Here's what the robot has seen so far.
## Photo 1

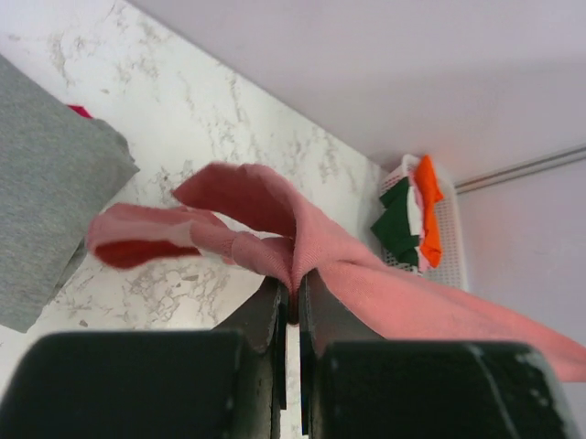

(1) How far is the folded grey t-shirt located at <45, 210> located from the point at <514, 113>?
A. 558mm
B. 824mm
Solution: B
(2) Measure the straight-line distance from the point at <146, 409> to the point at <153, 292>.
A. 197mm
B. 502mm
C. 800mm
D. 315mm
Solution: B
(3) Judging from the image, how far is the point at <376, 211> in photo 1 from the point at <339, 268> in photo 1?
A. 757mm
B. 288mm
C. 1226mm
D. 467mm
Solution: A
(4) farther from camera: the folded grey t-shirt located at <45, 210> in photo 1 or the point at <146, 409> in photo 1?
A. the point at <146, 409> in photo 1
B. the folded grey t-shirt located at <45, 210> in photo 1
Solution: B
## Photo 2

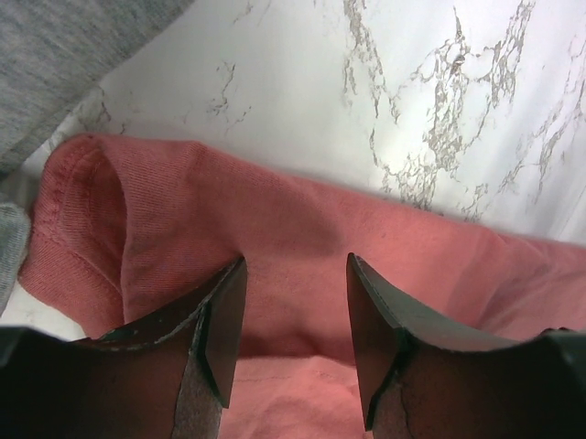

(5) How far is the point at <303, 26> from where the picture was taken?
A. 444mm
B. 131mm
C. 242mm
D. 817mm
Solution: B
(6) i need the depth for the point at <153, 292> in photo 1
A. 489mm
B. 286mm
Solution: A
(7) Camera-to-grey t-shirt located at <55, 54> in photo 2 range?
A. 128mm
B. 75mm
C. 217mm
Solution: B
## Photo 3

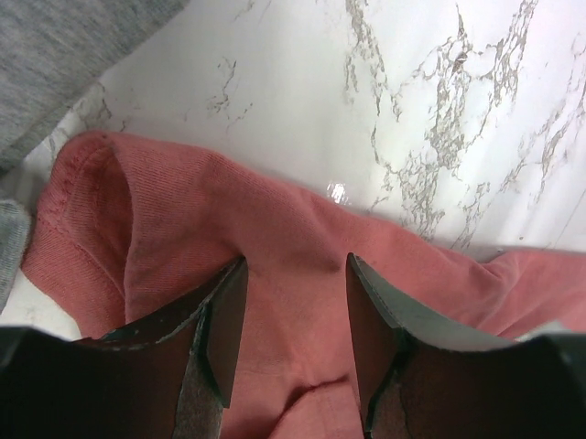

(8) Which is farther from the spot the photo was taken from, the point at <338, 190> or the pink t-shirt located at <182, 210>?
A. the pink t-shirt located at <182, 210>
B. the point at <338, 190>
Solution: B
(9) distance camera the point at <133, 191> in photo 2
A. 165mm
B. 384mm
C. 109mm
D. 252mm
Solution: C
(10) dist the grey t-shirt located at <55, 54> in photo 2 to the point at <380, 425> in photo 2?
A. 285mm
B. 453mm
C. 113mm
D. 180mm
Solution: C
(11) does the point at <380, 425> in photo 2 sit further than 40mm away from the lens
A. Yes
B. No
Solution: A
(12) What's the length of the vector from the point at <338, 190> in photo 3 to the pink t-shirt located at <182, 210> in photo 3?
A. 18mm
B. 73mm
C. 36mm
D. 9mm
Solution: B
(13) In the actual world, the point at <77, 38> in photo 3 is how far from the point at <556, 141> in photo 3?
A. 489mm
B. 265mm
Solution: B
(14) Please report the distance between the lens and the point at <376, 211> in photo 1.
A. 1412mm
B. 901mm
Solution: B
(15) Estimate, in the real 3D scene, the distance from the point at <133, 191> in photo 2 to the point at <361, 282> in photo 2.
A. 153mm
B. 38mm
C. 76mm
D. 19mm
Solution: C
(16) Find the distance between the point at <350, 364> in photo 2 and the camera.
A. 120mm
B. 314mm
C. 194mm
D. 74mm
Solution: C
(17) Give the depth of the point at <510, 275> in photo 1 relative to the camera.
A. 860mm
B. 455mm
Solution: A
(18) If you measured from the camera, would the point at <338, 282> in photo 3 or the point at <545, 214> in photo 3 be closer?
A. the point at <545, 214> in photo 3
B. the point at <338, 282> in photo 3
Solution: B
